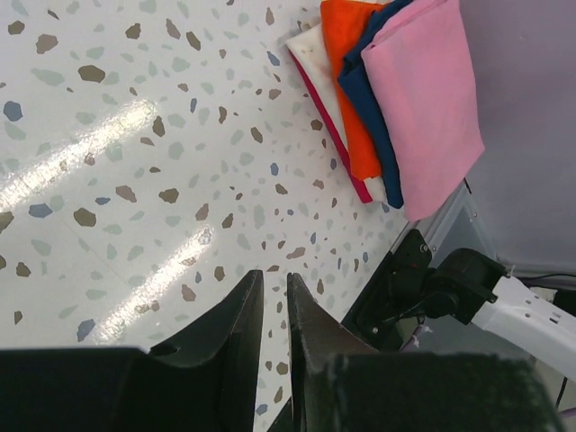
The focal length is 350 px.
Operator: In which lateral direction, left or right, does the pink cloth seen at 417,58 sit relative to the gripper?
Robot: right
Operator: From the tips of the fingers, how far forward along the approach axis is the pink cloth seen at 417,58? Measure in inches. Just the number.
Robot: 13.4
